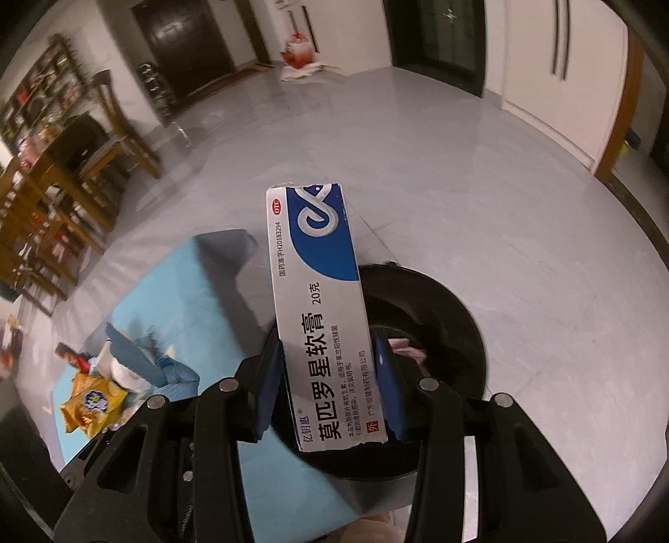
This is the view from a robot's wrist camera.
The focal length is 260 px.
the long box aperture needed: 4 cm
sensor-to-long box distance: 11 cm
